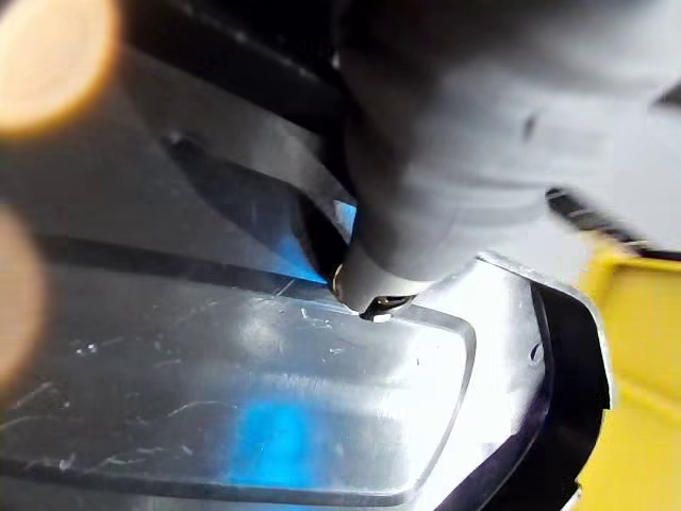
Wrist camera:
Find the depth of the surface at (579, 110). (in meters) 0.06
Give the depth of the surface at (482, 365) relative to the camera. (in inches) 7
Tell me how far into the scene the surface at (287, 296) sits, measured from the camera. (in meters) 0.16
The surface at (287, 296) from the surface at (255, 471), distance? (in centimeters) 9
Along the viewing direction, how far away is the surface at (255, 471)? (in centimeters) 17
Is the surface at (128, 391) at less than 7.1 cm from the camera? no
